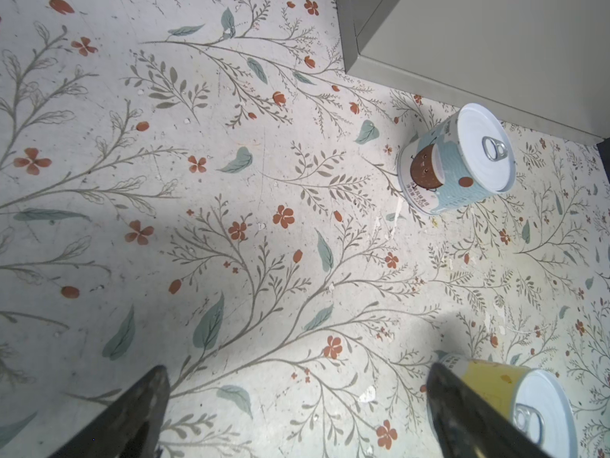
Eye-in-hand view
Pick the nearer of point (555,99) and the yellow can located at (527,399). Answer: The yellow can located at (527,399).
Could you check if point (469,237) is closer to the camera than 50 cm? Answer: Yep.
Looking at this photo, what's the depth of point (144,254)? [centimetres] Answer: ~14.9 cm.
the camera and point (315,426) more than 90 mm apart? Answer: Yep.
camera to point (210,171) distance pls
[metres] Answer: ~0.177 m.
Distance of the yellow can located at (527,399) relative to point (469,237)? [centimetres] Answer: ~14.7 cm.
